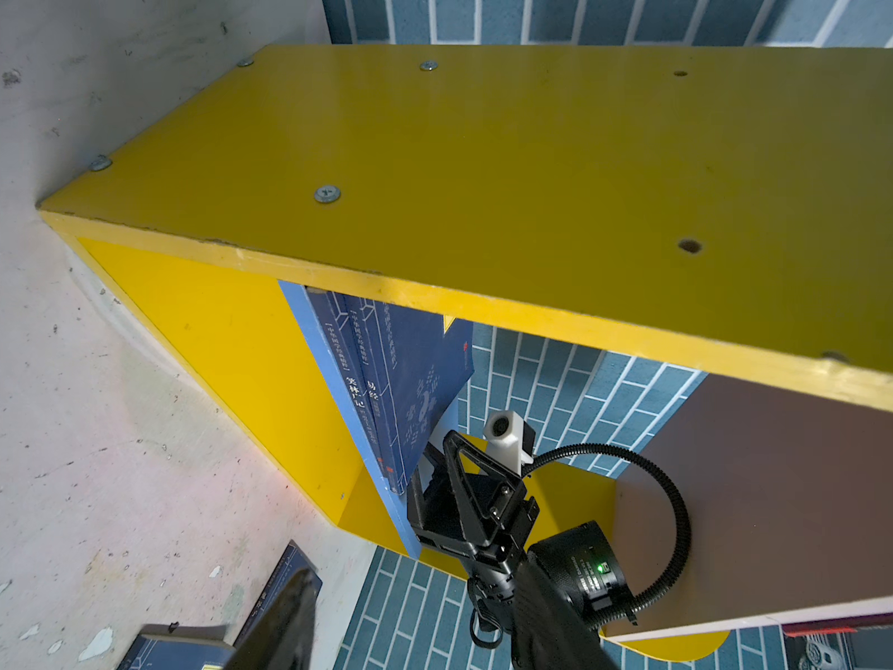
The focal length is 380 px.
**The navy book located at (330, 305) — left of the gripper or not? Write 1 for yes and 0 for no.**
1

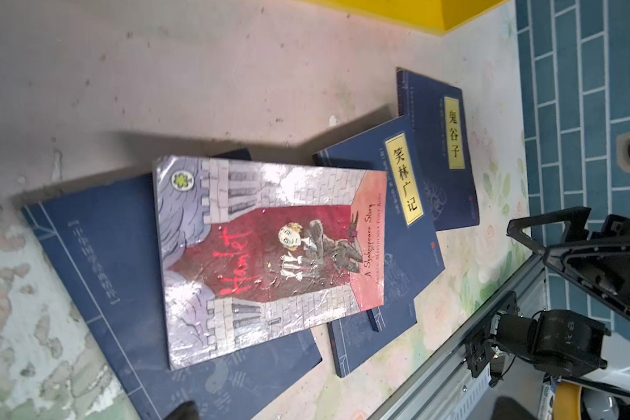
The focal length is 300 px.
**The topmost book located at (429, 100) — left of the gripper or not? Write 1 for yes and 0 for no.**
0

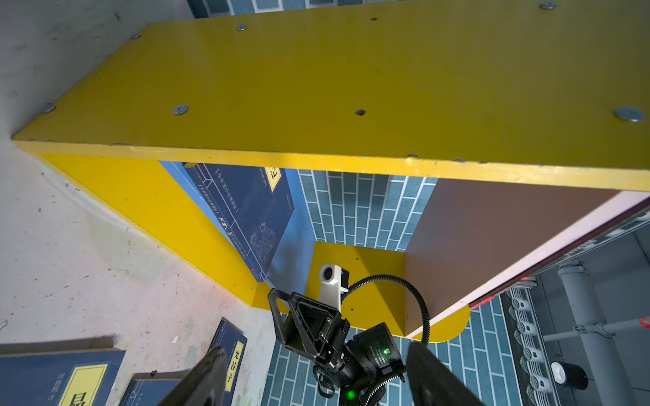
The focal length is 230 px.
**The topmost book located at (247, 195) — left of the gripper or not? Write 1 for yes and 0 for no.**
1

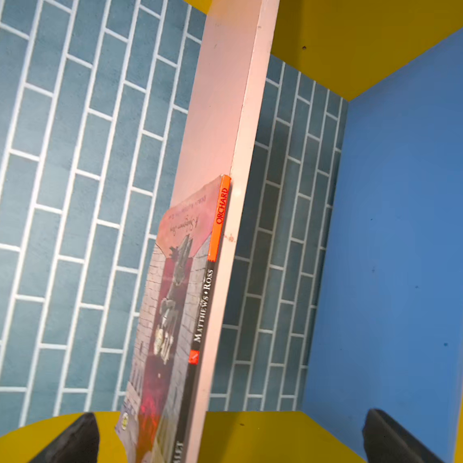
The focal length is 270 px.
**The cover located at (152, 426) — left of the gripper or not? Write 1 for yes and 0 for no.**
1

